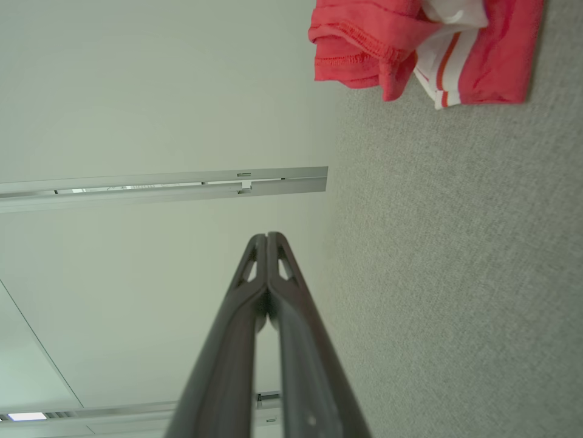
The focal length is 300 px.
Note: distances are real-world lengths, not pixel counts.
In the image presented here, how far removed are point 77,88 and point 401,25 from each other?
28.41 inches

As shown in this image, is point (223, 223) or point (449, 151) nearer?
point (449, 151)

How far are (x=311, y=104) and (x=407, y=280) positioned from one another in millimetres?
565

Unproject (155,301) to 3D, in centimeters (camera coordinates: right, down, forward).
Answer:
(-44.8, 27.3, 94.7)

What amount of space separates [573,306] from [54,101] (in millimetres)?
849

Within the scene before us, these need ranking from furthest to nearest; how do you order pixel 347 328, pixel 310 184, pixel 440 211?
pixel 310 184, pixel 347 328, pixel 440 211

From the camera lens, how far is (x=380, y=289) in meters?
0.279

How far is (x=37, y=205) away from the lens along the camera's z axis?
699 millimetres

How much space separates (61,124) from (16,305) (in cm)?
65.6

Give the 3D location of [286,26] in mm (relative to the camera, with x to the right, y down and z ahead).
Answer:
(-10, -395, 611)

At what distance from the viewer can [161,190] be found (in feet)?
2.460

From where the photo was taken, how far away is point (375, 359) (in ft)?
0.975

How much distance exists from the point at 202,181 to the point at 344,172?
496 millimetres

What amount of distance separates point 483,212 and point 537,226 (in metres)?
0.028

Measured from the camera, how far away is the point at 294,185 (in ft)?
2.674

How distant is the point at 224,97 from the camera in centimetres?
66.4

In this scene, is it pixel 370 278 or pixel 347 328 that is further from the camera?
pixel 347 328

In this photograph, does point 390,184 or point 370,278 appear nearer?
point 390,184

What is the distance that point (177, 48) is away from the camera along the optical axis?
1.956 feet

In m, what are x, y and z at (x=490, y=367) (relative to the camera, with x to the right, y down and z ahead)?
(0.106, 0.079, 0.168)

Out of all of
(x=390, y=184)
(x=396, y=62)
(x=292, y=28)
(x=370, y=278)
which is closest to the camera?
(x=396, y=62)

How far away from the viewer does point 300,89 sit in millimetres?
682

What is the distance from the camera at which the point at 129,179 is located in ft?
2.377
